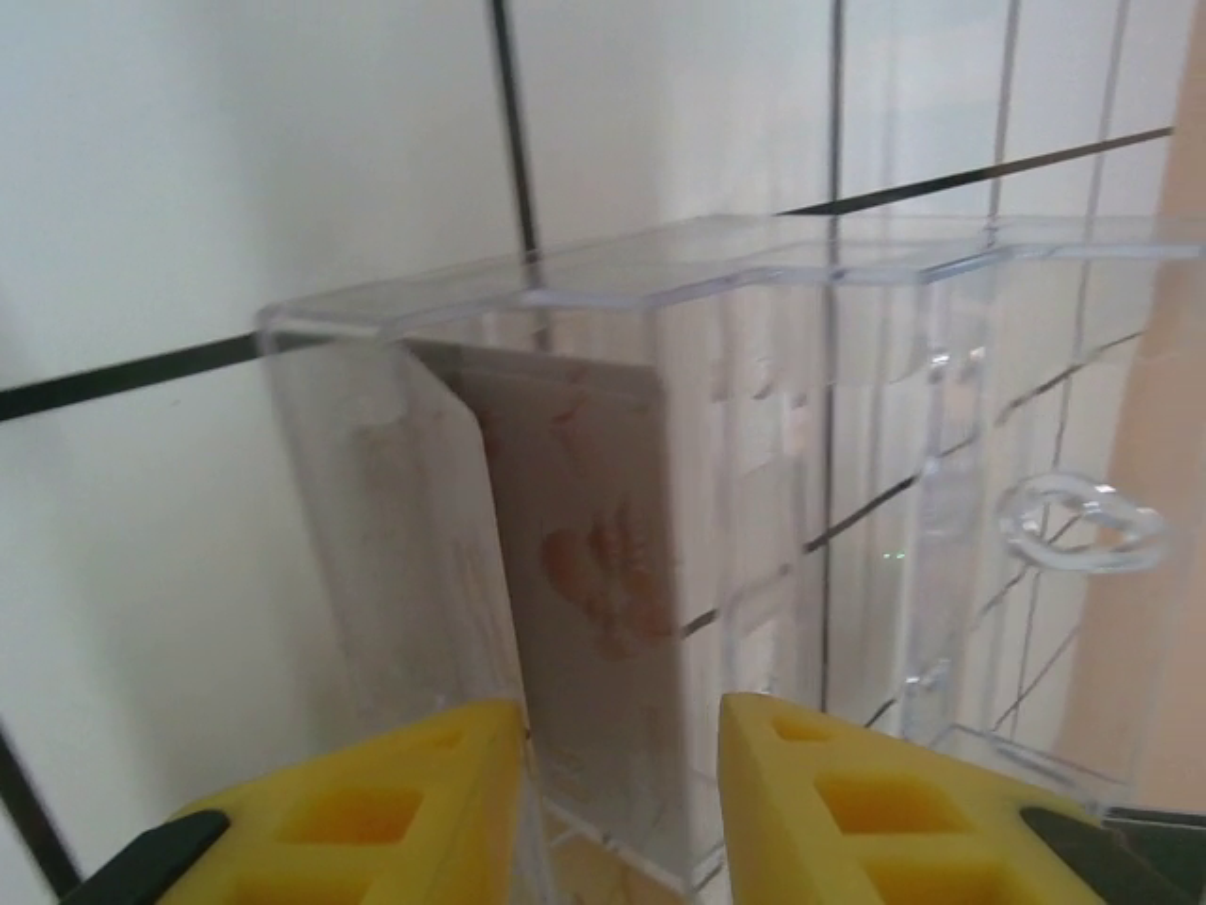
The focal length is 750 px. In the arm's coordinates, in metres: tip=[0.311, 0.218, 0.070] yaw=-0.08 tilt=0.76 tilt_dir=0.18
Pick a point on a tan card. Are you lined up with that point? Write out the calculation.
Tan card: at (588, 587)
Going straight down, the gripper lands at: (402, 589)
Offset right in the image ≈ 0.011 m
Offset up in the image ≈ 0.011 m
Image right, in the arm's axes = (cos(yaw), sin(yaw)) = (cos(-0.08), sin(-0.08)) = (0.997, -0.080)
Image up, in the arm's axes = (-sin(yaw), cos(yaw)) = (0.080, 0.997)
Move = offset right × image right + offset up × image up = 0.011 × (0.997, -0.080) + 0.011 × (0.080, 0.997) = (0.012, 0.010) m
Target = tip + move = (0.311, 0.218) + (0.012, 0.010) = (0.323, 0.228) m
Distance to move = √(0.012² + 0.010²) = 0.016 m
Lined up (within 0.02 m)? 0.016 < 0.02, so yes
